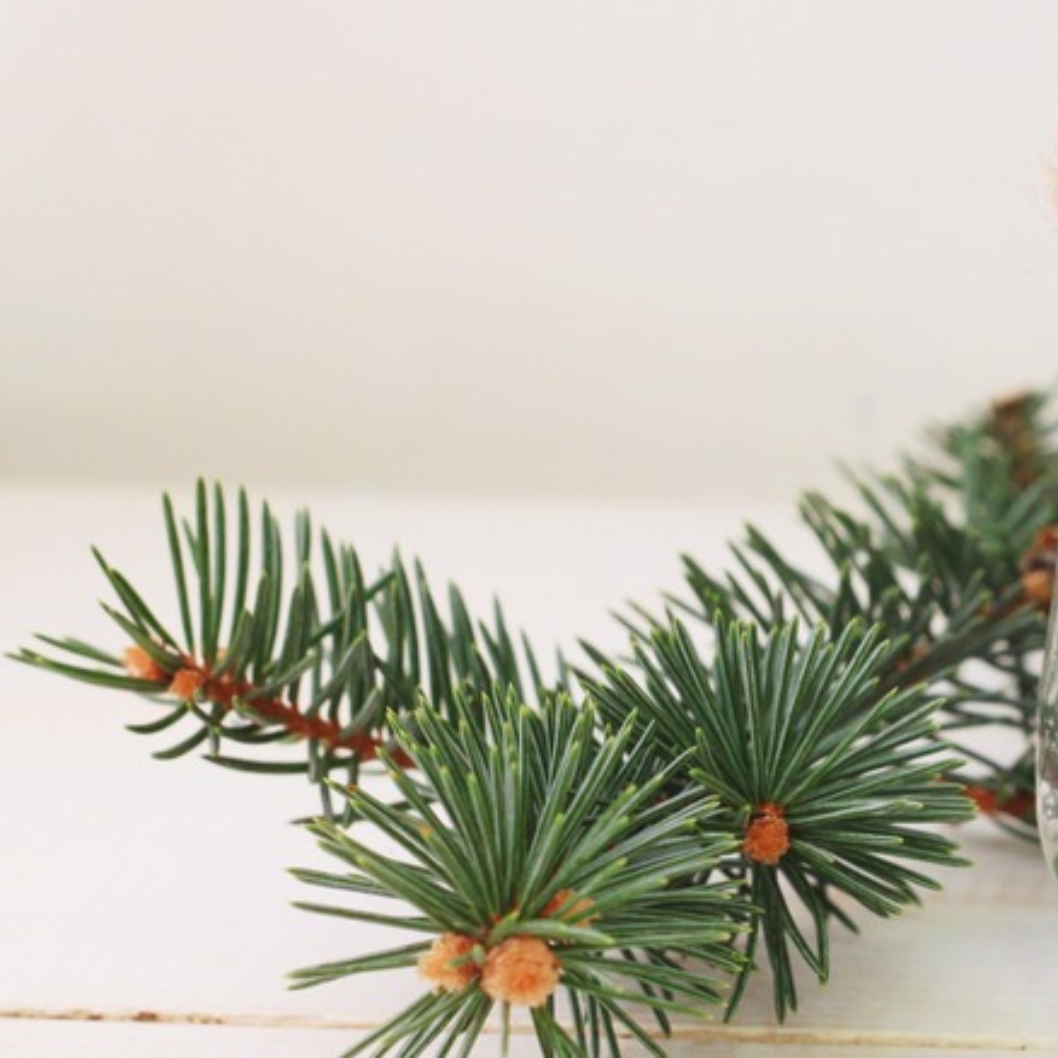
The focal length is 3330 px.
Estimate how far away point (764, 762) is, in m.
0.318
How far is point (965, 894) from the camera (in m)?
0.364
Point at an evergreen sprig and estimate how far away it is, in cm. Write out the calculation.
Pixel: (283, 643)
Edges: (18, 653), (549, 682)
Size in the image = √((549 − 18)² + (682 − 653)²) = 532 px
Real size ≈ 5.4 cm
Distance = focal length × real size / size in the image = 3330 × 5.4 / 532 = 33.8 cm
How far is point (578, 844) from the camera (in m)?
0.297
